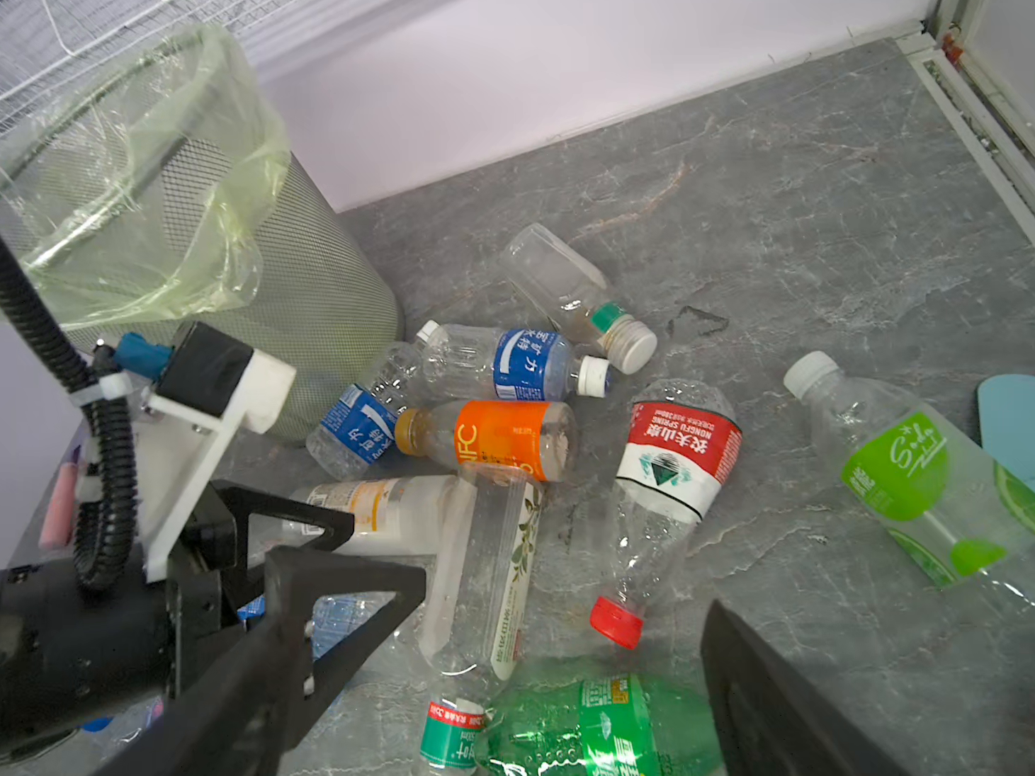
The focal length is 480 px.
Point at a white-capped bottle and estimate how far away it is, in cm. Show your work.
Position in the image: (551, 274)
Endpoints: (516, 237), (643, 364)
Size in the image = sqrt((643 - 516)**2 + (364 - 237)**2) = 180 px
Real size ~ 16.4 cm
Depth = focal length * real size / size in the image = 480 * 16.4 / 180 = 43.7 cm
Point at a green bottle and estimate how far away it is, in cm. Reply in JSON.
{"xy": [613, 740], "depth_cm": 25.2}
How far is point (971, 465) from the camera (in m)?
0.26
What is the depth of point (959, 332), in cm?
33.8
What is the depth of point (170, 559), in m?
0.18
